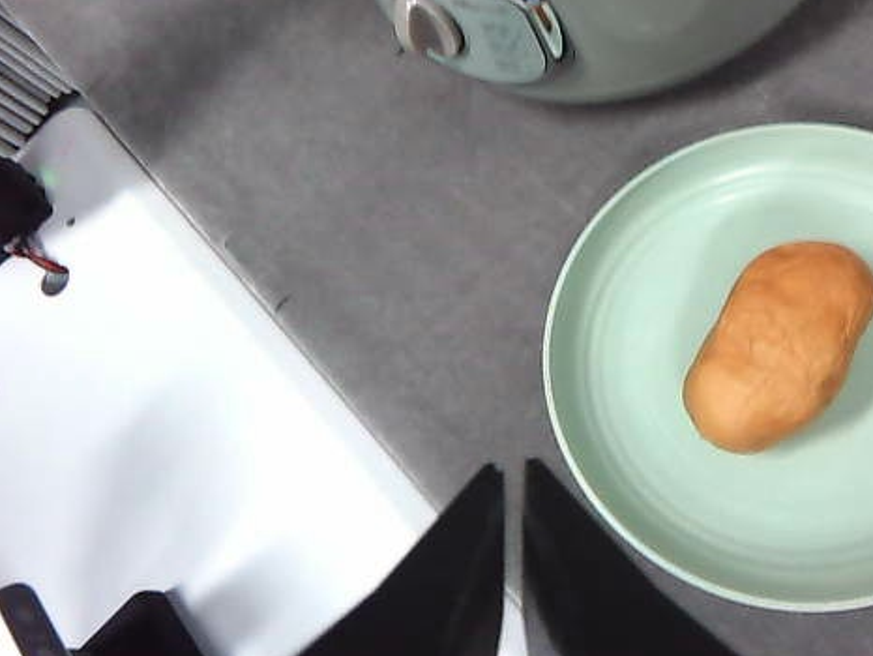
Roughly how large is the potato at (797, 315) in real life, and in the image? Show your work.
Real span ≈ 9.0 cm
Edges: (727, 448), (836, 243)
Apparent span = √((836 − 727)² + (448 − 243)²) = 232 px
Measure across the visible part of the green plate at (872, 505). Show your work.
Real span ≈ 20.1 cm
Edges: (804, 124), (804, 610)
Apparent span = 610 − 124 = 486 px
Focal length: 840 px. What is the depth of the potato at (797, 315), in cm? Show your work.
Depth = focal length × real span ÷ apparent span = 840 × 9.0 ÷ 232 = 32.6 cm
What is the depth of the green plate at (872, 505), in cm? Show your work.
Depth = focal length × real span ÷ apparent span = 840 × 20.1 ÷ 486 = 34.7 cm
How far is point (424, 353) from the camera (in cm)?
41.9
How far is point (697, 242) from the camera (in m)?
0.389
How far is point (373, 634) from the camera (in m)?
0.079
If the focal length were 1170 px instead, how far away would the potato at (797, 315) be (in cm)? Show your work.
Depth = focal length × real span ÷ apparent span = 1170 × 9.0 ÷ 232 = 45.4 cm
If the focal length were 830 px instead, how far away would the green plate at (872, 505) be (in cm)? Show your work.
Depth = focal length × real span ÷ apparent span = 830 × 20.1 ÷ 486 = 34.3 cm
